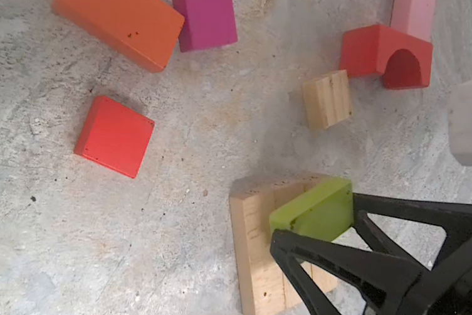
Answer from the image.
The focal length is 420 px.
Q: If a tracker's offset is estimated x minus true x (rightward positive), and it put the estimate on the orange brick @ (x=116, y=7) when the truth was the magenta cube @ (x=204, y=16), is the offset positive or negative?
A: Negative
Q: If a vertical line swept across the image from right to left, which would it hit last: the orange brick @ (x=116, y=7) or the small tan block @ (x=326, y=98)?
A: The orange brick
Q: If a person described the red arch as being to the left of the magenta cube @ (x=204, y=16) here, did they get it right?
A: No
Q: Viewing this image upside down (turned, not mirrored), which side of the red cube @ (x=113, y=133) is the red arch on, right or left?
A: Left
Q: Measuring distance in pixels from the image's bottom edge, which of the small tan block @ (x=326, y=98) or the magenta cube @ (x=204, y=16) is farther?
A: The magenta cube
